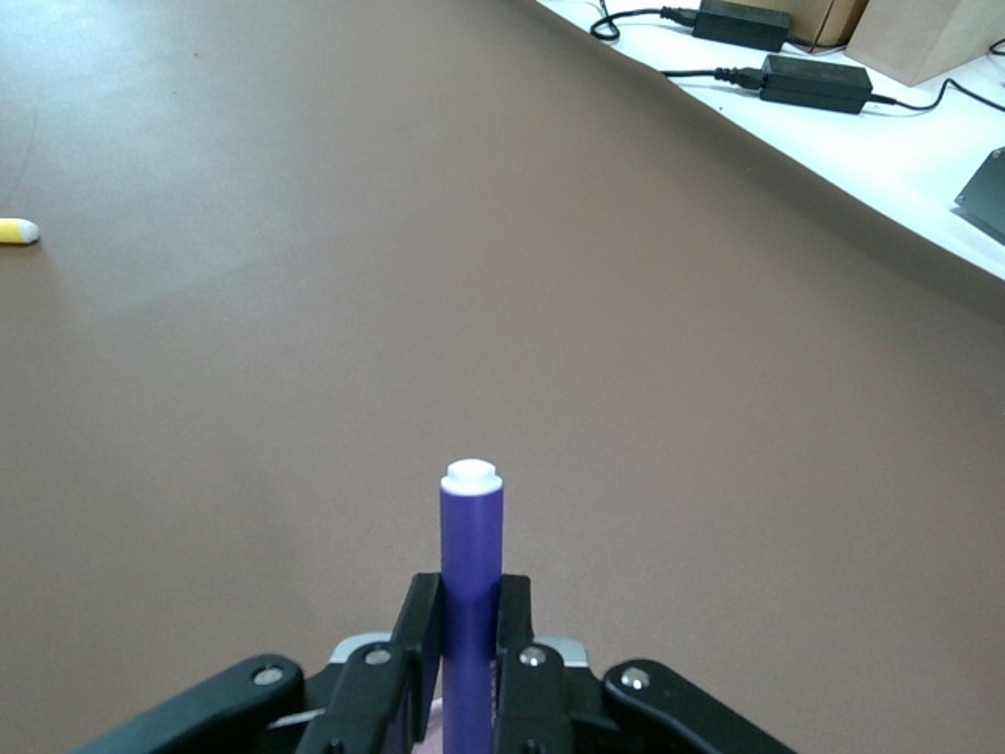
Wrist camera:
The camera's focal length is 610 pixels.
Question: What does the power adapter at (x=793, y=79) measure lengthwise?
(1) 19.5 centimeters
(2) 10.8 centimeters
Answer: (2)

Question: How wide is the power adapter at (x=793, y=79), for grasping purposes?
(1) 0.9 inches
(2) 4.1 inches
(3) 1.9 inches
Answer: (3)

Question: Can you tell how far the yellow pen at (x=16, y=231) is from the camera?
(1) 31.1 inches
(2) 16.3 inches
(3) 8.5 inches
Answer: (2)

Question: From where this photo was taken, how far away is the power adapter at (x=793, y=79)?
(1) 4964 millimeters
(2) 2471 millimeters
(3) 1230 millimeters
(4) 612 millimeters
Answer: (4)

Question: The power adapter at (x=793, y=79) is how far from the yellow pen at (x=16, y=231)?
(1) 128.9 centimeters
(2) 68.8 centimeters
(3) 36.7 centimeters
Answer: (2)

